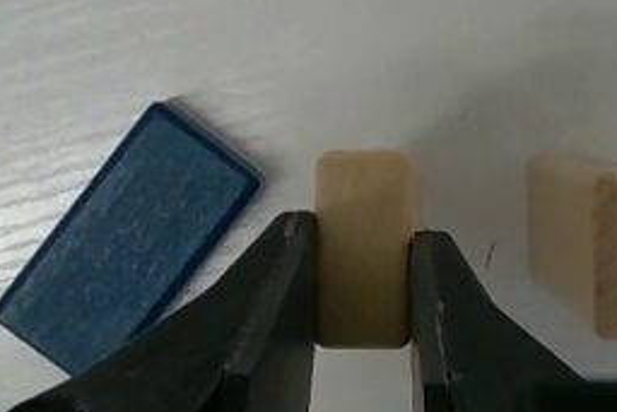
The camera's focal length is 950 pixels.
**If crop_x is updated from the dark blue block at 150,215's center x to the pale wood block at 601,220's center x, does the crop move toward the left or right?
Options: right | left**
right

**Which image direction, left or right, takes a centred tool toward the dark blue block at 150,215?
Options: left | right**
left

